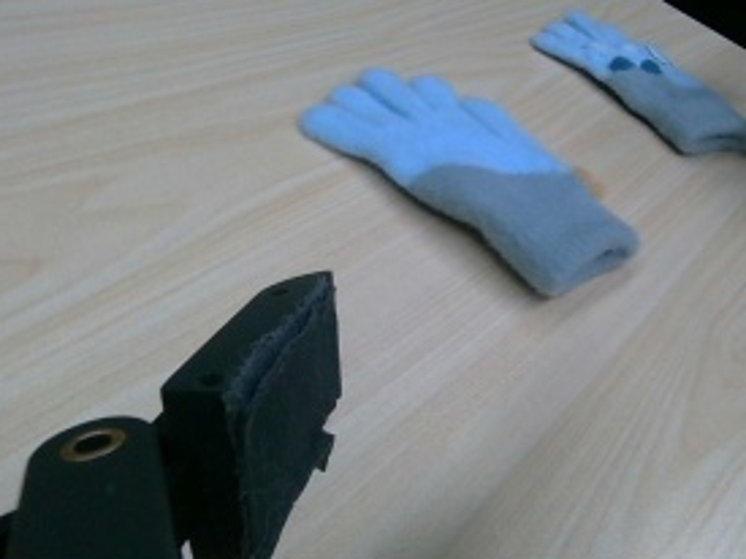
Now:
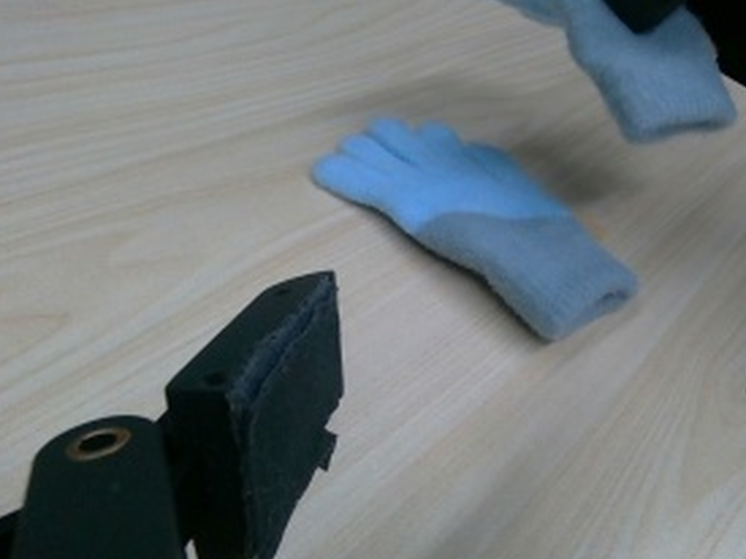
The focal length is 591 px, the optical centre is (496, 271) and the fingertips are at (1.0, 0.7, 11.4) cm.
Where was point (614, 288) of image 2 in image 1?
[614, 245]
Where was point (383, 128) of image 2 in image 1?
[376, 80]
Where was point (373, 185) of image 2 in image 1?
[364, 137]
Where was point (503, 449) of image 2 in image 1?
[498, 405]
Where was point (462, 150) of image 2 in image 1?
[459, 103]
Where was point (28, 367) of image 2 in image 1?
out of view
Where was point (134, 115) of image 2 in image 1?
[112, 59]
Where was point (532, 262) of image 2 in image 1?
[531, 217]
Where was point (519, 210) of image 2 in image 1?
[517, 165]
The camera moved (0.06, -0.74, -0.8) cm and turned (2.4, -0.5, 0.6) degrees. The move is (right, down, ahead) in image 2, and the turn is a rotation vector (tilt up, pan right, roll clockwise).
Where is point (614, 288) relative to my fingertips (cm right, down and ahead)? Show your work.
Same point in image 1: (614, 245)
Lens distortion: small
Without the rotation = (614, 245) rotated by (-2.4, 0.5, -0.6) degrees = (619, 268)
Parallax in y = 268 - 288 = -20 px
Pixels from centre = 268 - 271 = -3 px
Depth = (focal length * move down - pixels from centre * move ahead) / parallax = (591 * (-0.74) - (-3) * (-0.8)) / (-20) = (-437.34 - 2.4) / (-20) = -439.74 / (-20) = 22.0 cm
Right of the camera = (x - centre x) * depth / focal length = (614 - 496) * 22.0 / 591 = 4.4 cm
Down from the camera = (y - centre y) * depth / focal length = (288 - 271) * 22.0 / 591 = 0.6 cm
Offset = (right, down, depth) - fingertips = (4.4, 0.6, 22.0) - (1.0, 0.7, 11.4) = (3.4, -0.1, 10.6) cm
Between the fingers? no
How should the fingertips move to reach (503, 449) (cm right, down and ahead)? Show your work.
Same point in image 1: (498, 405)
Lens distortion: small
Without the rotation = (498, 405) rotated by (-2.4, 0.5, -0.6) degrees = (505, 431)
Parallax in y = 431 - 449 = -18 px
Pixels from centre = 431 - 271 = 160 px
Depth = (focal length * move down - pixels from centre * move ahead) / parallax = (591 * (-0.74) - 160 * (-0.8)) / (-18) = (-437.34 - (-128)) / (-18) = -309.34 / (-18) = 17.2 cm
Right of the camera = (x - centre x) * depth / focal length = (503 - 496) * 17.2 / 591 = 0.2 cm
Down from the camera = (y - centre y) * depth / focal length = (449 - 271) * 17.2 / 591 = 5.2 cm
Offset = (right, down, depth) - fingertips = (0.2, 5.2, 17.2) - (1.0, 0.7, 11.4) = (-0.8, 4.5, 5.8) cm
Between the fingers? no
